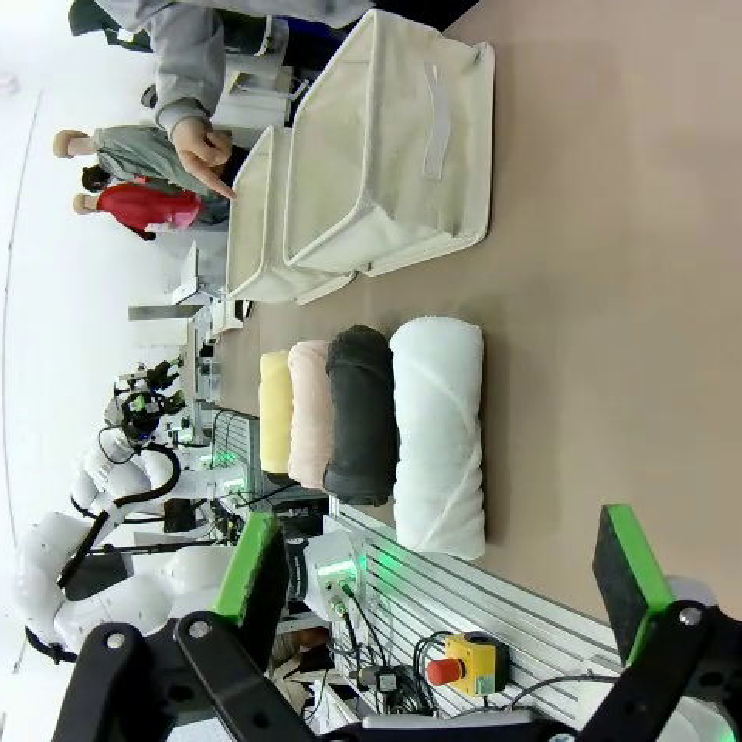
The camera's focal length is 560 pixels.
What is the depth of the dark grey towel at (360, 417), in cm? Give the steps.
Real size ≈ 20.8 cm
Edge pixels: (359, 504), (363, 327)
Size in the image = √((363 − 359)² + (504 − 327)²) = 177 px
Depth = focal length × real size / size in the image = 560 × 20.8 / 177 = 65.8 cm
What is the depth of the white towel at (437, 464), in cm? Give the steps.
Real size ≈ 20.7 cm
Edge pixels: (436, 317), (438, 552)
Size in the image = √((438 − 436)² + (552 − 317)²) = 235 px
Depth = focal length × real size / size in the image = 560 × 20.7 / 235 = 49.3 cm
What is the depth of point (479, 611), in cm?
77.1
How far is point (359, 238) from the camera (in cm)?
52.9
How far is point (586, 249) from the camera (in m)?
0.41
